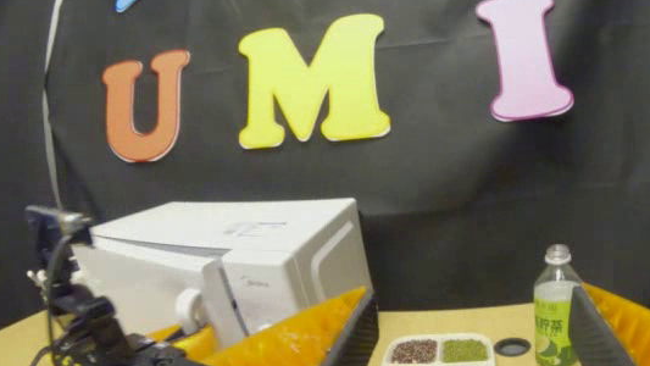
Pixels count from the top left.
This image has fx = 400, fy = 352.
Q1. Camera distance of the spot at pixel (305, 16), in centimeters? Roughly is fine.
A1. 80 centimeters

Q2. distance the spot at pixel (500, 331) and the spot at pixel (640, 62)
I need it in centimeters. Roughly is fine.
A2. 62 centimeters

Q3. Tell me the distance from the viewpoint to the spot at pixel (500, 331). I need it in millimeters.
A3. 531 millimeters

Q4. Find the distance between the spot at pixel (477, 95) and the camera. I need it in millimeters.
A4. 677 millimeters

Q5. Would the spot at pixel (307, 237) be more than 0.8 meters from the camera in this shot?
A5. no

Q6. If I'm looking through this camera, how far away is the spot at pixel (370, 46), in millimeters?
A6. 753 millimeters

